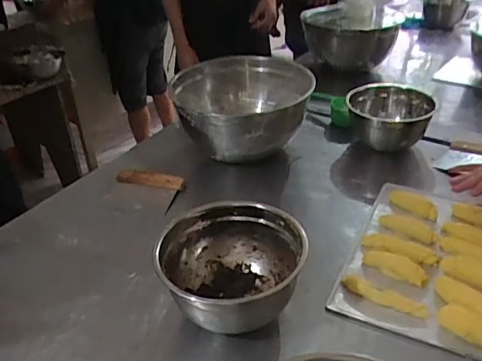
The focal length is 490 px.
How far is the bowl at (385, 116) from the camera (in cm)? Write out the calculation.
Edges: (346, 104), (437, 104)
True size: about 19.5 cm
Size in the image = 437 - 346 = 91 px
Distance = focal length * true size / size in the image = 490 * 19.5 / 91 = 105.0 cm
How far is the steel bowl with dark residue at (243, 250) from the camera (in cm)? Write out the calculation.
Edges: (152, 259), (306, 259)
True size: about 22.5 cm
Size in the image = 306 - 152 = 154 px
Distance = focal length * true size / size in the image = 490 * 22.5 / 154 = 71.6 cm
